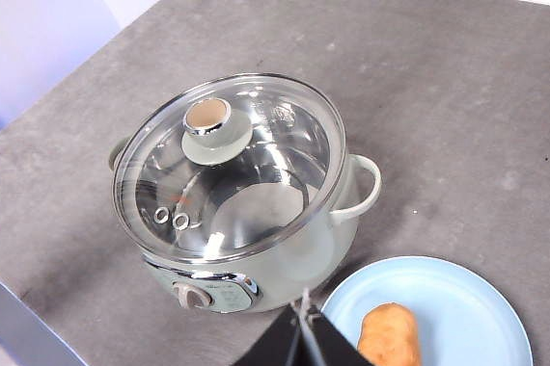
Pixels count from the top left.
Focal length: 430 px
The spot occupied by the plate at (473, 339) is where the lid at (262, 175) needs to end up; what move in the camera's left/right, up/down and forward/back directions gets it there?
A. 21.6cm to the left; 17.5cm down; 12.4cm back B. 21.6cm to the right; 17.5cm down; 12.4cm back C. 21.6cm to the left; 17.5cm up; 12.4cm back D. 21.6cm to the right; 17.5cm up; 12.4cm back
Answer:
B
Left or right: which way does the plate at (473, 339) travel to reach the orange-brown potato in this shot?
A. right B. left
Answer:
B
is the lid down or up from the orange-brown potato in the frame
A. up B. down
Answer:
A
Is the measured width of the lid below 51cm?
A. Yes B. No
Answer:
A
